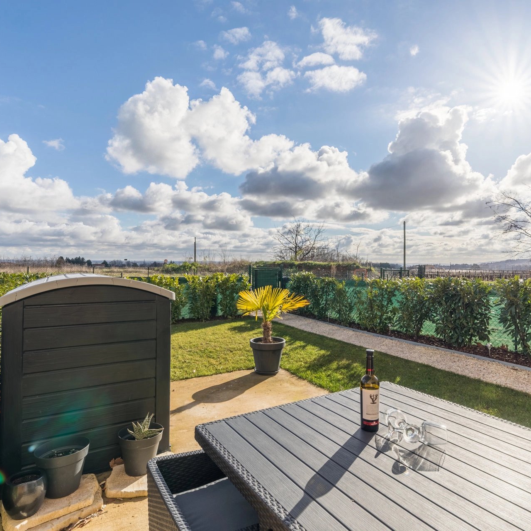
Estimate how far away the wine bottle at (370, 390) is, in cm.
143.1
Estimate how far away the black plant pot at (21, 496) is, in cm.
174.2
